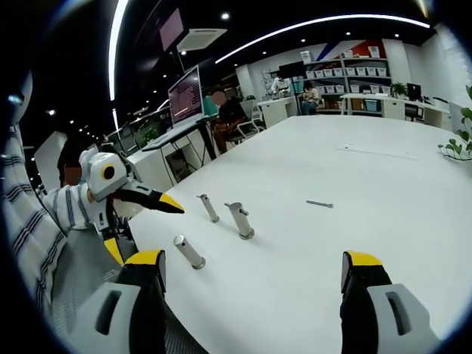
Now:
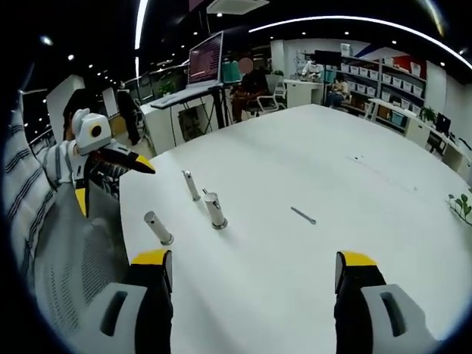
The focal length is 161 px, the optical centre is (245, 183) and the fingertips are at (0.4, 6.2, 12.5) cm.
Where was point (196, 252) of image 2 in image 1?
[232, 264]
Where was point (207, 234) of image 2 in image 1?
[238, 246]
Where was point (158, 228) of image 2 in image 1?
[189, 251]
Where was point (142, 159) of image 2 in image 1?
[166, 198]
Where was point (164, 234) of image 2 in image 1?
[196, 258]
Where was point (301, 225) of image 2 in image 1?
[320, 213]
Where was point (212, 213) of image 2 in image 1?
[239, 223]
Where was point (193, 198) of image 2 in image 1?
[213, 220]
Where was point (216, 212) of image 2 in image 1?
[243, 221]
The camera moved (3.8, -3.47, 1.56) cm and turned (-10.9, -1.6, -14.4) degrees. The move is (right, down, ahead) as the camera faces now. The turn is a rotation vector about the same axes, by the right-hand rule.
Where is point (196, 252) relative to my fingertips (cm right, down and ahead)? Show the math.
Match in image 1: (232, 264)
Lens distortion: small
Without the rotation = (232, 264) rotated by (10.9, 1.6, 14.4) degrees = (223, 224)
Disparity in y = 224 - 252 = -28 px
Pixels from centre = 224 - 183 = 41 px
Depth = (focal length * move down - pixels from centre * move ahead) / disparity = (161 * (-3.47) - 41 * 1.56) / (-28) = (-558.67 - 63.96) / (-28) = -622.63 / (-28) = 22.2 cm
Right of the camera: about -7.5 cm
Down from the camera: about 10.6 cm
Offset = (right, down, depth) - fingertips = (-7.5, 10.6, 22.2) - (0.4, 6.2, 12.5) = (-7.9, 4.4, 9.7) cm
Between the fingers? no
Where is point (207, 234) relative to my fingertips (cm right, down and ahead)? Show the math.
Match in image 1: (238, 246)
Lens distortion: small
Without the rotation = (238, 246) rotated by (10.9, 1.6, 14.4) degrees = (232, 210)
Disparity in x = 232 - 207 = 25 px
Pixels from centre = 232 - 245 = -13 px
Depth = (focal length * move right - pixels from centre * move ahead) / disparity = (161 * 3.8 - (-13) * 1.56) / 25 = (611.8 - (-20.28)) / 25 = 632.08 / 25 = 25.3 cm
Right of the camera: about -6.3 cm
Down from the camera: about 8.6 cm
Offset = (right, down, depth) - fingertips = (-6.3, 8.6, 25.3) - (0.4, 6.2, 12.5) = (-6.7, 2.4, 12.8) cm
Between the fingers? no
